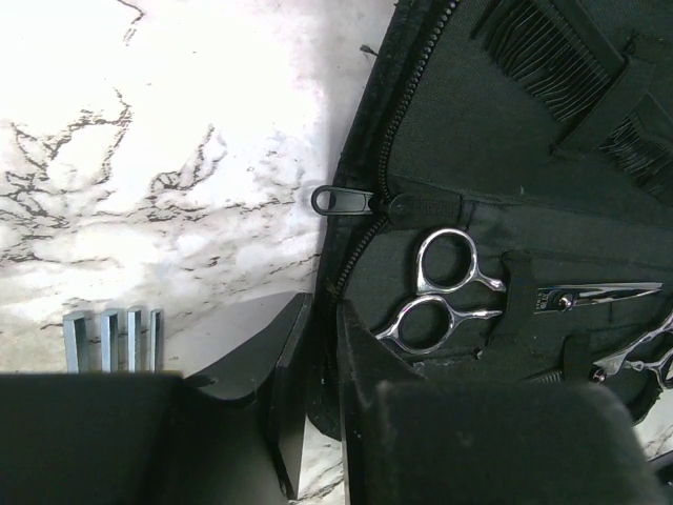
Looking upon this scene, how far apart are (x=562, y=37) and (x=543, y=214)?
6.6cm

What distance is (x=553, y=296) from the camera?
18.2cm

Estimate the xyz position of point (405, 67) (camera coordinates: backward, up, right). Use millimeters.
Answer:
(-134, 62, 22)

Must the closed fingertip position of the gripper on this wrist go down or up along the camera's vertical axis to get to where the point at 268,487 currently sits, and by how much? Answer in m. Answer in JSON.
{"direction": "down", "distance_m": 0.023}

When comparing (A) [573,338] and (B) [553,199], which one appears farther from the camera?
(A) [573,338]

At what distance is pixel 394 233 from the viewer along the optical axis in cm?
15.1

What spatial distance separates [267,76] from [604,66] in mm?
124

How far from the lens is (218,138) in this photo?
5.12 inches

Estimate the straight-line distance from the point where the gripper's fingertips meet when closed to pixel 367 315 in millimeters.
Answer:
19

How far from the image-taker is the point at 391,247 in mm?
152

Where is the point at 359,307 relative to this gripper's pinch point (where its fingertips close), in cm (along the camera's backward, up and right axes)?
(-0.6, 0.0, 1.4)

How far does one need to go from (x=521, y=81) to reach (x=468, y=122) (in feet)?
0.08

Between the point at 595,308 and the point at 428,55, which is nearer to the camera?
the point at 428,55

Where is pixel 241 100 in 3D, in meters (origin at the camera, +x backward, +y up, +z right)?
(-0.130, 0.050, -0.031)

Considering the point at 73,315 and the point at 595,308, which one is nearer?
the point at 73,315

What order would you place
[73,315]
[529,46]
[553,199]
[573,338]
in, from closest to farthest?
[73,315], [529,46], [553,199], [573,338]

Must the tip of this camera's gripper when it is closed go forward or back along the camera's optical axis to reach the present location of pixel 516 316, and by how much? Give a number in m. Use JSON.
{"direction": "forward", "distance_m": 0.026}

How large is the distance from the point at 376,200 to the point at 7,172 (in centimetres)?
11.0

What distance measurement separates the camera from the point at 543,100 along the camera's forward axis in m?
0.15

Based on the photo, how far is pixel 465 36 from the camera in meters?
0.14

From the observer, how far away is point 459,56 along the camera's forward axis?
138mm

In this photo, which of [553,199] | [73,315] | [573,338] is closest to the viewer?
[73,315]

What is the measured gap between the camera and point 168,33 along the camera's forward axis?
0.391ft

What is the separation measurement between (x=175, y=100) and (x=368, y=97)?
0.06 meters

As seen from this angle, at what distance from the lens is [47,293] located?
12.3 cm

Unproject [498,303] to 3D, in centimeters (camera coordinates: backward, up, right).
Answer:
(-17.4, -1.9, 6.7)

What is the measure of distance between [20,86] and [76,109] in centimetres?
1.3
